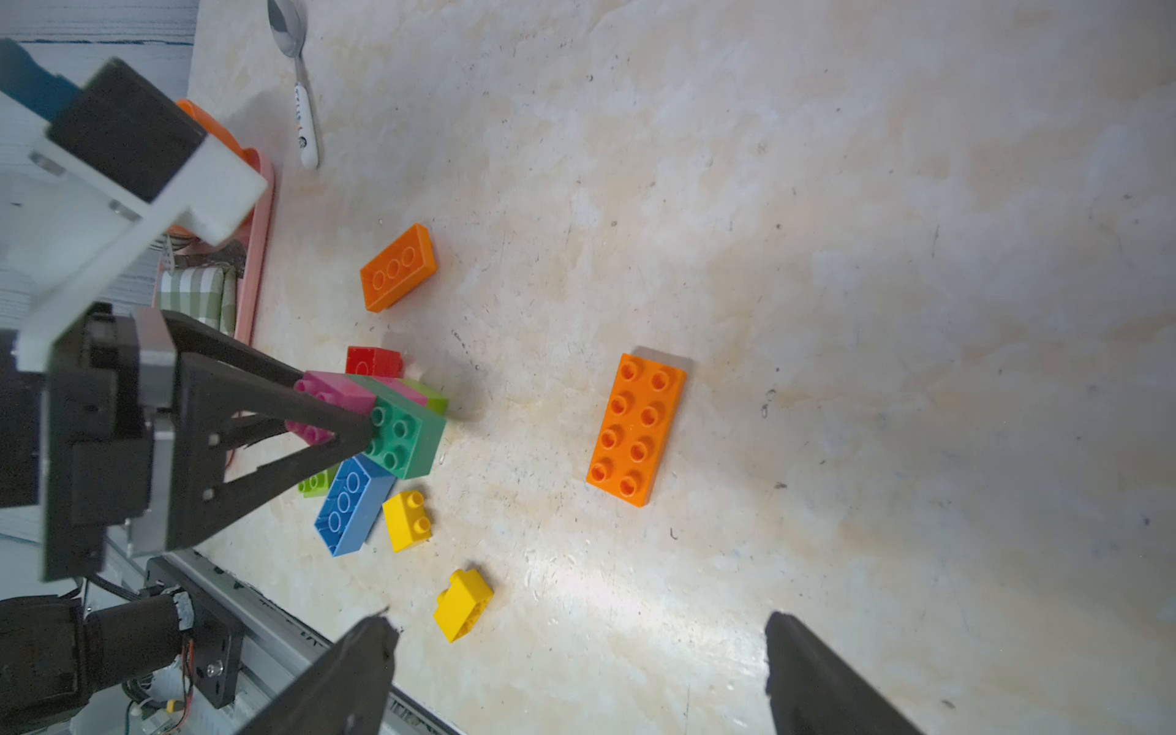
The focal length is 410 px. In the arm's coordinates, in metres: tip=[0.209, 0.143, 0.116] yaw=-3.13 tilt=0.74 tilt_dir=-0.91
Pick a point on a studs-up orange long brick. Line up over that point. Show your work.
Studs-up orange long brick: at (647, 389)
Spot straight below the gripper: (697, 533)
Error right in the image ≈ -0.019 m
Error up in the image ≈ 0.061 m
Image right, in the arm's axes = (cos(yaw), sin(yaw)) = (cos(-3.13), sin(-3.13)) = (-1.000, -0.012)
Image up, in the arm's axes = (-sin(yaw), cos(yaw)) = (0.012, -1.000)
Move = error right · image right + error up · image up = -0.019 · (-1.000, -0.012) + 0.061 · (0.012, -1.000) = (0.020, -0.061) m
Goal = tip + move = (0.209, 0.143) + (0.020, -0.061) = (0.229, 0.082) m
Length of the move = √(0.020² + (-0.061)²) = 0.064 m
Lined up before the move (within 0.02 m)? 0.064 ≥ 0.02, so no
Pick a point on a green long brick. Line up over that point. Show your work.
Green long brick: at (410, 430)
Spot straight below the gripper: (697, 533)
Error right in the image ≈ -0.123 m
Error up in the image ≈ 0.042 m
Image right, in the arm's axes = (cos(yaw), sin(yaw)) = (cos(-3.13), sin(-3.13)) = (-1.000, -0.012)
Image up, in the arm's axes = (-sin(yaw), cos(yaw)) = (0.012, -1.000)
Move = error right · image right + error up · image up = -0.123 · (-1.000, -0.012) + 0.042 · (0.012, -1.000) = (0.124, -0.041) m
Goal = tip + move = (0.209, 0.143) + (0.124, -0.041) = (0.333, 0.102) m
Length of the move = √(0.124² + (-0.041)²) = 0.131 m
Lined up before the move (within 0.02 m)? 0.131 ≥ 0.02, so no
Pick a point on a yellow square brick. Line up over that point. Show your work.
Yellow square brick: at (463, 601)
Spot straight below the gripper: (697, 533)
Error right in the image ≈ -0.129 m
Error up in the image ≈ -0.046 m
Image right, in the arm's axes = (cos(yaw), sin(yaw)) = (cos(-3.13), sin(-3.13)) = (-1.000, -0.012)
Image up, in the arm's axes = (-sin(yaw), cos(yaw)) = (0.012, -1.000)
Move = error right · image right + error up · image up = -0.129 · (-1.000, -0.012) + (-0.046) · (0.012, -1.000) = (0.128, 0.048) m
Goal = tip + move = (0.209, 0.143) + (0.128, 0.048) = (0.337, 0.191) m
Length of the move = √(0.128² + 0.048²) = 0.137 m
Lined up before the move (within 0.02 m)? 0.137 ≥ 0.02, so no
